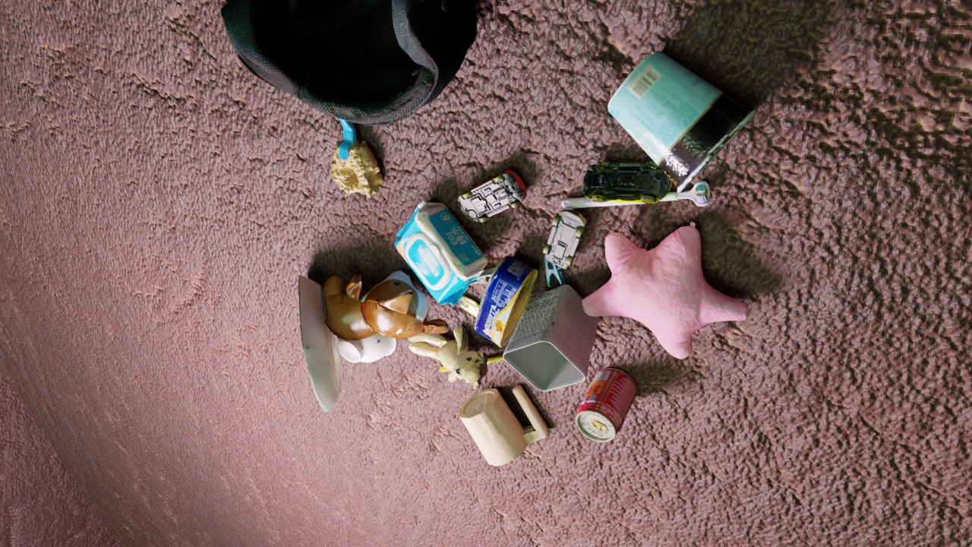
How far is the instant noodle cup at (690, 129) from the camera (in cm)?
72.8
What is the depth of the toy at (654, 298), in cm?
86.5
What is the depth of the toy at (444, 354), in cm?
114.9
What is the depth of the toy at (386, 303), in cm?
112.1
